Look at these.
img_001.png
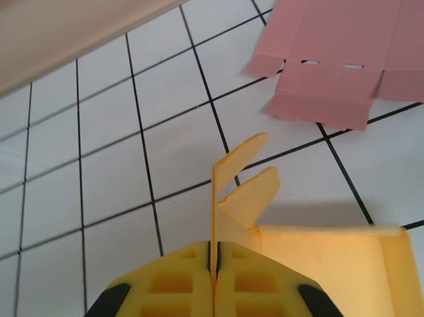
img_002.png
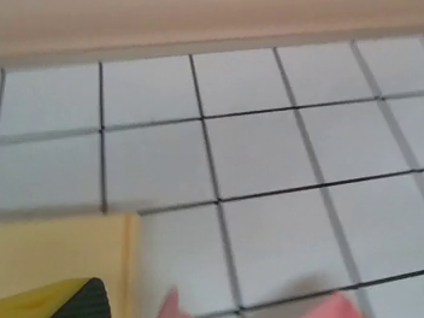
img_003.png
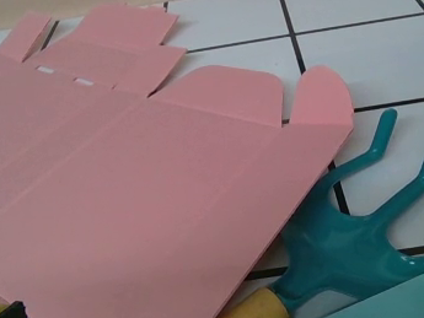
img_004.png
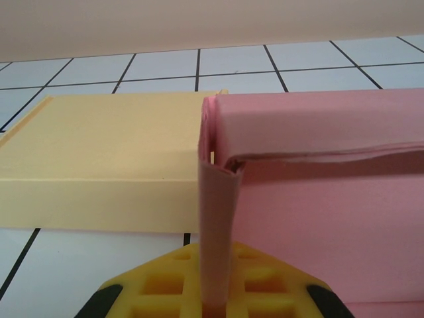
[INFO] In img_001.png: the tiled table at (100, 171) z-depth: 34.3cm.
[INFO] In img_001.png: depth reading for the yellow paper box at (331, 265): 22.1cm.
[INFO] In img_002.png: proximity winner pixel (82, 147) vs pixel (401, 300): Pixel (401, 300).
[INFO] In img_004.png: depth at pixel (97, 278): 14.4cm.
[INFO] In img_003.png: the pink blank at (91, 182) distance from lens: 26.0cm.
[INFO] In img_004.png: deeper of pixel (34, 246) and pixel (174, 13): Pixel (174, 13).
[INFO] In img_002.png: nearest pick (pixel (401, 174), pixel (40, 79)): Pixel (401, 174).
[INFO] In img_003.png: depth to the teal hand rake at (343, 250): 19.3cm.
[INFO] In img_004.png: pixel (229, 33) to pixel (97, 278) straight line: 40.2cm.
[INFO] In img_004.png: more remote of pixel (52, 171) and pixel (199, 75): Pixel (199, 75).
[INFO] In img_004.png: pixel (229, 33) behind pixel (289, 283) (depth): 36.0cm.
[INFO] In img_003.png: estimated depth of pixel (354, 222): 20.1cm.
